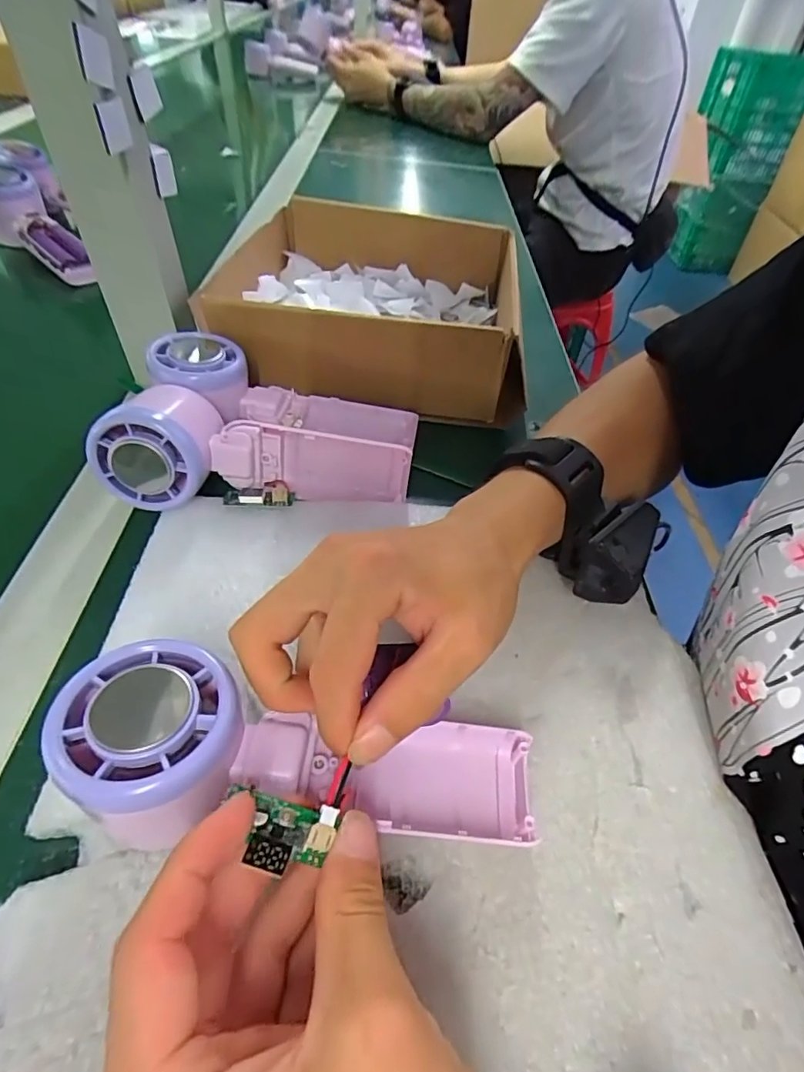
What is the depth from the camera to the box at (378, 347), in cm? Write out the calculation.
Edge pixels: (190, 298), (520, 347)
Actual size parallel to the image plane ≈ 27.1 cm
Size in the image = √((520 - 190)² + (347 - 298)²) = 334 px
Focal length ≈ 530 px
Distance = focal length · actual size / size in the image = 530 · 27.1 / 334 = 43.0 cm
